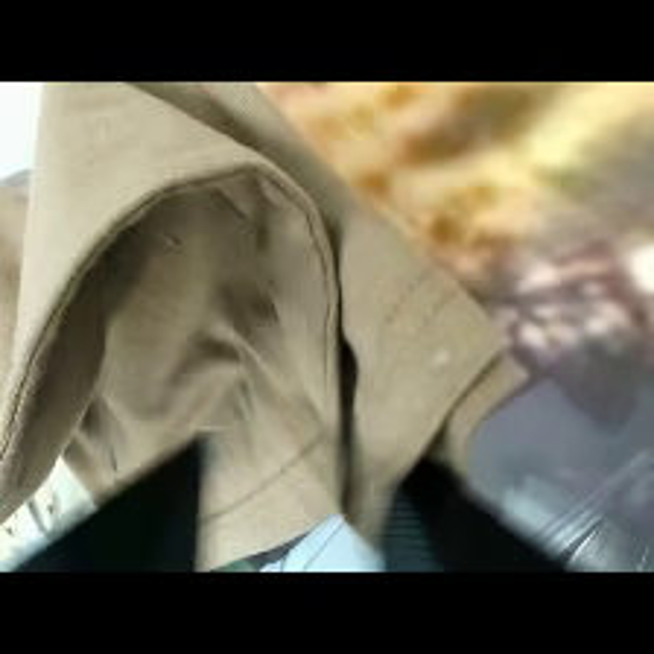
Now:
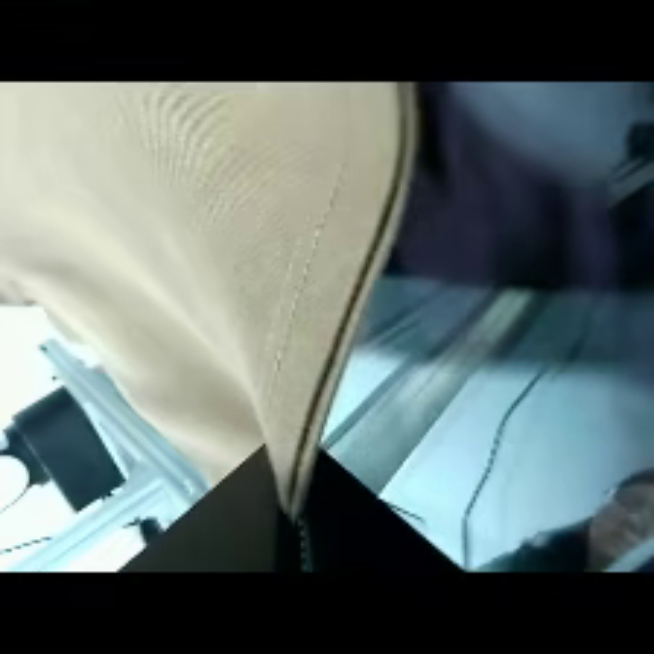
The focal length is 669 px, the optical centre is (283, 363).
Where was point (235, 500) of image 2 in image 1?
on the gripper
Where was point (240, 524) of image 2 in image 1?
on the gripper
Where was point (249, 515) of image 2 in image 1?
on the gripper
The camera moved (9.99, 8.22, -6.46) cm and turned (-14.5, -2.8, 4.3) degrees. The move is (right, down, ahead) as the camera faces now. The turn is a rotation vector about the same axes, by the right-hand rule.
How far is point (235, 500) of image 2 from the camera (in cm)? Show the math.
Same point in image 1: it moves with the camera, so can't triangulate
Depth ≈ 14.8 cm
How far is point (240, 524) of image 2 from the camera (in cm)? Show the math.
Same point in image 1: it moves with the camera, so can't triangulate
Depth ≈ 13.7 cm
